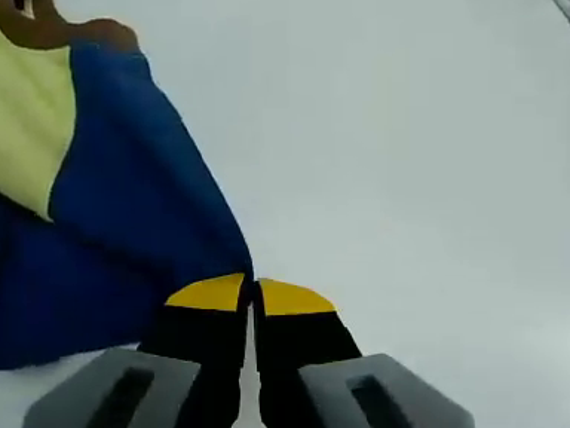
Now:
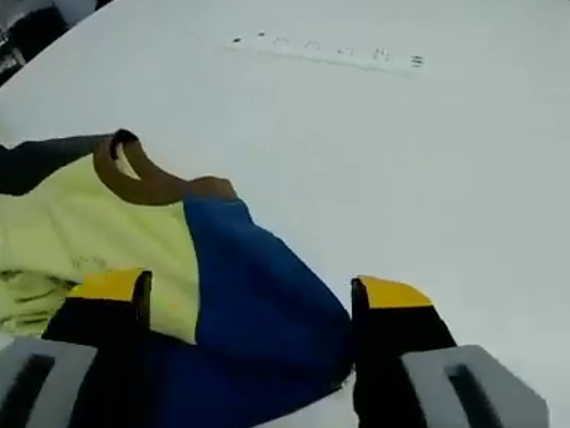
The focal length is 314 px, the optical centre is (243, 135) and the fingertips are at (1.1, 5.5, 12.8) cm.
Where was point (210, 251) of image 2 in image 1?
[89, 105]
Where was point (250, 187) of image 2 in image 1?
[155, 44]
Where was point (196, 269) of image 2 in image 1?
[72, 125]
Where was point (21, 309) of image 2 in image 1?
out of view
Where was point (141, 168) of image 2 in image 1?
[44, 17]
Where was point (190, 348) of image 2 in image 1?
[47, 227]
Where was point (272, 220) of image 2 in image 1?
[173, 83]
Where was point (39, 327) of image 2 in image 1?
out of view
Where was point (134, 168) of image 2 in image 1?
[35, 16]
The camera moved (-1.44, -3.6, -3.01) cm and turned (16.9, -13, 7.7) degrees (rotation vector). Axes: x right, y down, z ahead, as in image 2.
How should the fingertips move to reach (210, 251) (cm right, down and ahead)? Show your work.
Match in image 1: (89, 105)
Lens distortion: too large to triangulate
Depth ≈ 17.9 cm
Right of the camera ≈ -2.0 cm
Down from the camera ≈ 7.0 cm
Offset = (right, down, depth) - fingertips = (-2.0, 7.0, 17.9) - (1.1, 5.5, 12.8) = (-3.1, 1.5, 5.1) cm
Between the fingers? no
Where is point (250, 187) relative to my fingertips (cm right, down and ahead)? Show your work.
Match in image 1: (155, 44)
Lens distortion: too large to triangulate
Depth ≈ 23.4 cm
Right of the camera = (x - centre x) × depth / focal length = (250 - 243) × 23.4 / 314 = 0.5 cm
Down from the camera = (y - centre y) × depth / focal length = (187 - 135) × 23.4 / 314 = 3.9 cm
Offset = (right, down, depth) - fingertips = (0.5, 3.9, 23.4) - (1.1, 5.5, 12.8) = (-0.6, -1.6, 10.6) cm
Between the fingers? no
